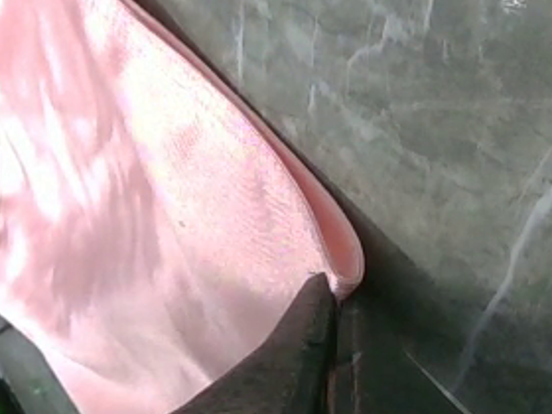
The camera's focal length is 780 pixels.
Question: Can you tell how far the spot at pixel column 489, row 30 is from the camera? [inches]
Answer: approx. 4 inches

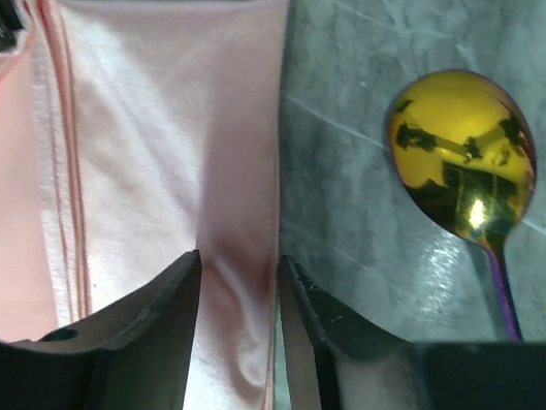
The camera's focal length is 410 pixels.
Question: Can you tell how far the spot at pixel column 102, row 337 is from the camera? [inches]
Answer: approx. 3 inches

